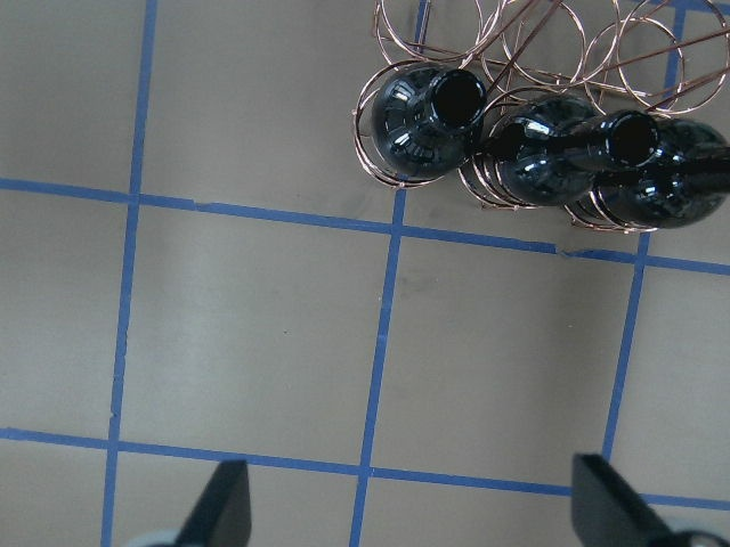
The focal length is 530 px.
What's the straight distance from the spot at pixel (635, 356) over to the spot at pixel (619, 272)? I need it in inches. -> 3.3 inches
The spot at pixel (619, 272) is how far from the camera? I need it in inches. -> 20.0 inches
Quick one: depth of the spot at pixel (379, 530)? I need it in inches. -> 20.9 inches
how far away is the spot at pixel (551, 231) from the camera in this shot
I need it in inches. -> 19.8 inches
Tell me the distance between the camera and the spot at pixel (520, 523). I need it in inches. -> 21.0 inches
